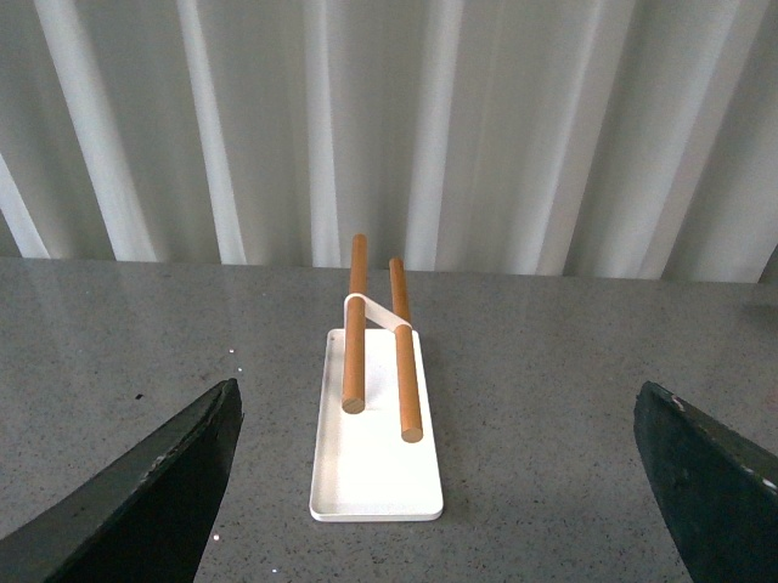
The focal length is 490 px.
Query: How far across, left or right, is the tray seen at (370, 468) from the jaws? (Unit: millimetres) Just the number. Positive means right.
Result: -24
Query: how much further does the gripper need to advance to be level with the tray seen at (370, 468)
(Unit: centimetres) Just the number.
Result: 21.2
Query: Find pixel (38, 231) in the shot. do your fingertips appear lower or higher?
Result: lower
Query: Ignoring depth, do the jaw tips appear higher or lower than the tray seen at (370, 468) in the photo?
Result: higher
